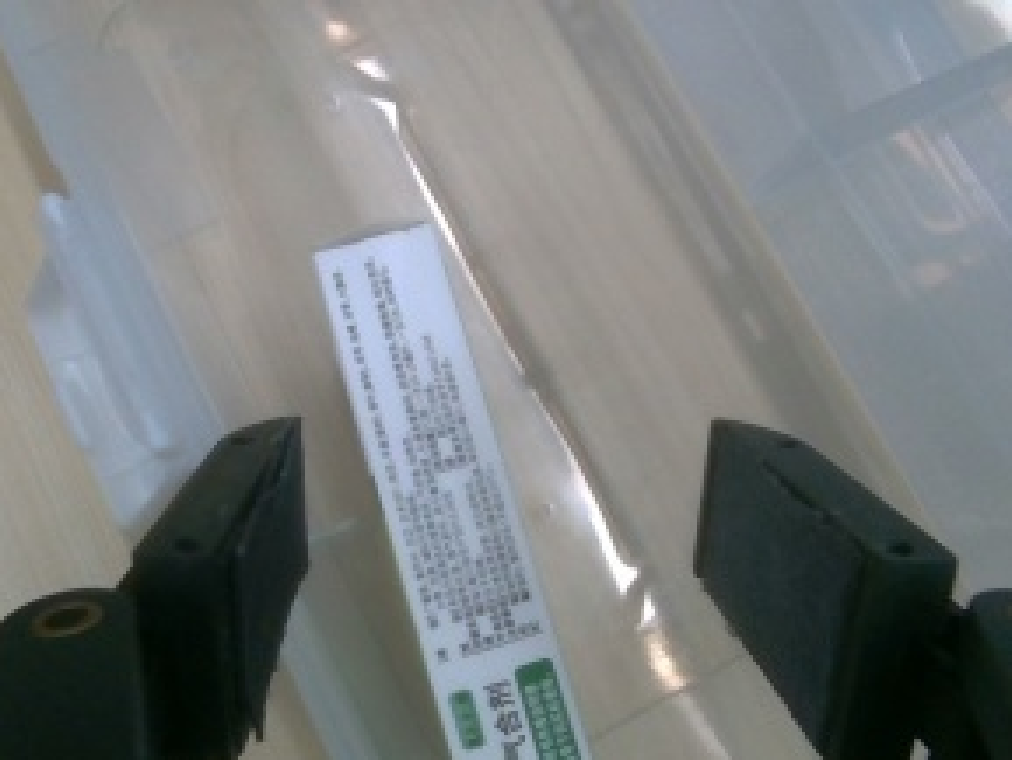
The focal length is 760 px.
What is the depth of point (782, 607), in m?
0.084
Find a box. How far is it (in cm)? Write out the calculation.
Pixel: (446, 527)
Opposite edges: (399, 563), (520, 529)
Apparent size = √((520 - 399)² + (563 - 529)²) = 126 px
Real size ≈ 2.6 cm
Distance = focal length · real size / apparent size = 760 · 2.6 / 126 = 15.7 cm
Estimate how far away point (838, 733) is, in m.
0.074
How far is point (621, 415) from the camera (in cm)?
25.9
